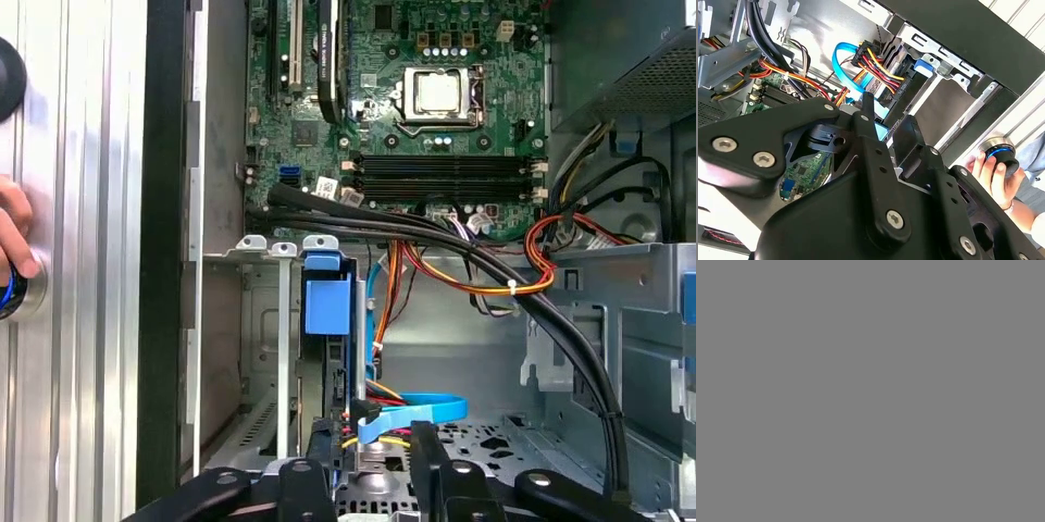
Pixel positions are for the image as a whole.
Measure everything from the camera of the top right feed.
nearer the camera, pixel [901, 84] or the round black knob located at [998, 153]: pixel [901, 84]
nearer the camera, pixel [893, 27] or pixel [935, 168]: pixel [935, 168]
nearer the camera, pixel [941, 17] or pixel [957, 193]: pixel [957, 193]
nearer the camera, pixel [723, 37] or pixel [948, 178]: pixel [948, 178]
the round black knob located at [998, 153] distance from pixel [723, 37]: 49 cm
